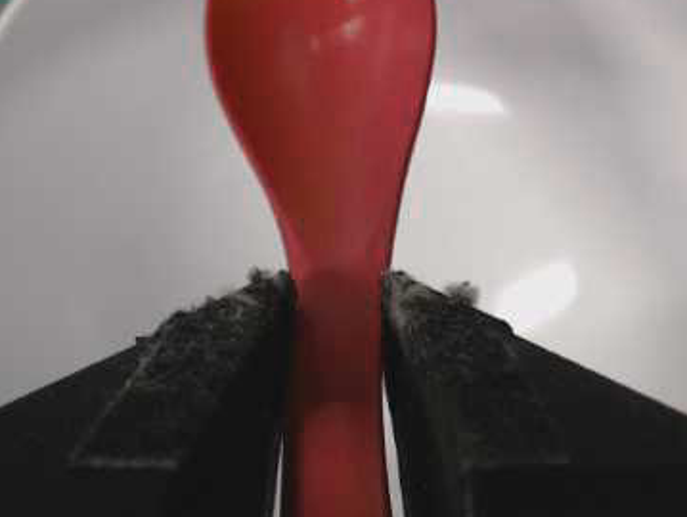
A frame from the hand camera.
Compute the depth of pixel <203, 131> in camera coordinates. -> Roughly 0.258 metres
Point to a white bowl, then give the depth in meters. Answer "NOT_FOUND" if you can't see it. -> <634, 173>, 0.250 metres
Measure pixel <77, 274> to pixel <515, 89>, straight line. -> Roughly 0.098 metres
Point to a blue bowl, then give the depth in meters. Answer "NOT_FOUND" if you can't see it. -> NOT_FOUND
